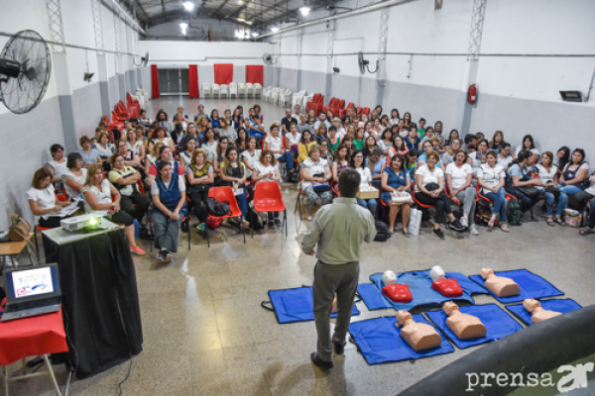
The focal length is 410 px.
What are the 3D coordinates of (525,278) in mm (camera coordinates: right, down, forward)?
(2711, 963, 4887)

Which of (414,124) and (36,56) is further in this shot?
(414,124)

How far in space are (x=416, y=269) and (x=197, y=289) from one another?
263cm

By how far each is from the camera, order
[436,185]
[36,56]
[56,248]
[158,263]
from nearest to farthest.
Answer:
[56,248] < [36,56] < [158,263] < [436,185]

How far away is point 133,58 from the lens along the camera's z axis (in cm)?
2072

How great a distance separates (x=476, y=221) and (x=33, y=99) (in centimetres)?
621

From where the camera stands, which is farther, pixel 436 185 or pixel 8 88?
pixel 436 185

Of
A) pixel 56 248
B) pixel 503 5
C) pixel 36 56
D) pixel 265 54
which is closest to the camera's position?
pixel 56 248

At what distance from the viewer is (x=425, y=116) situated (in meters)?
11.6

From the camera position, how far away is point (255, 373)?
3238mm

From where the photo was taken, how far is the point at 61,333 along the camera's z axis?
2592 millimetres

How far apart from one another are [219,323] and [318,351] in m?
1.09

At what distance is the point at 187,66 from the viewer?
26.1 metres

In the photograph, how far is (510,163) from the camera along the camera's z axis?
7.20 meters

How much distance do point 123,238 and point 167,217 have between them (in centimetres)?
215

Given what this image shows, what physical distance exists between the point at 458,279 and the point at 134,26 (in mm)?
21499

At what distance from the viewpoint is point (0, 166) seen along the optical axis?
4.79 m

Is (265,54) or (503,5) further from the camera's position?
(265,54)

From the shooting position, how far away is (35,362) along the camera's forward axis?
10.7 ft

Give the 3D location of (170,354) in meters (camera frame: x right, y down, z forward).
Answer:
(-1.06, 1.31, 3.42)

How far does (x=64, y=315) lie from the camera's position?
293 centimetres

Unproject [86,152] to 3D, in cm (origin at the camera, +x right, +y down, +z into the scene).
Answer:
(-343, -73, 668)

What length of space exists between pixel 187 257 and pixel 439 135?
693 centimetres
